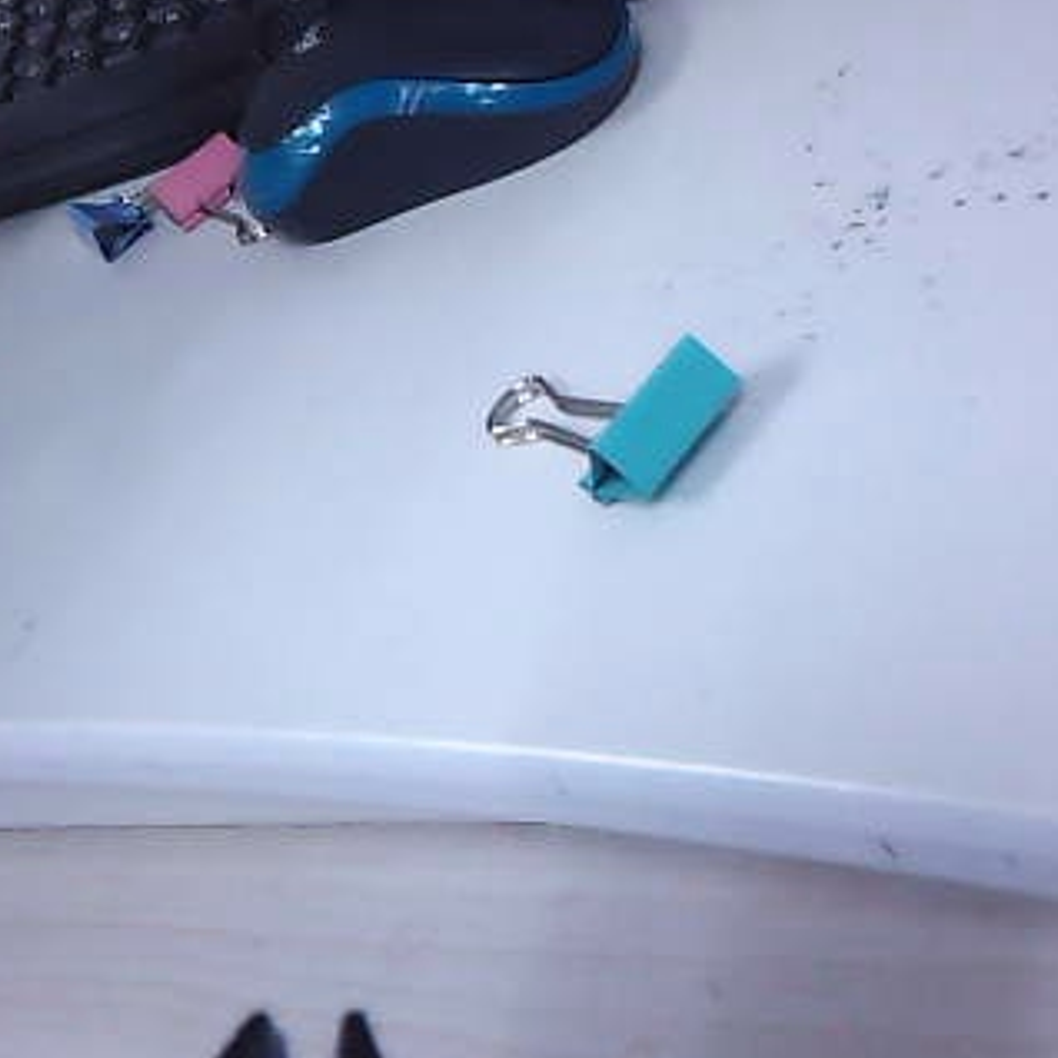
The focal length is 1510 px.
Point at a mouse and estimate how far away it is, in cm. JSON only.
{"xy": [427, 91], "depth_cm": 32.5}
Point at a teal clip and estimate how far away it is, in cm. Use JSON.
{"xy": [633, 457], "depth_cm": 23.0}
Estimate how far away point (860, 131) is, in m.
0.283
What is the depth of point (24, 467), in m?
0.346
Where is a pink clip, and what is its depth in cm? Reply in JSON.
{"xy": [197, 184], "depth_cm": 40.3}
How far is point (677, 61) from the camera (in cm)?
33.8
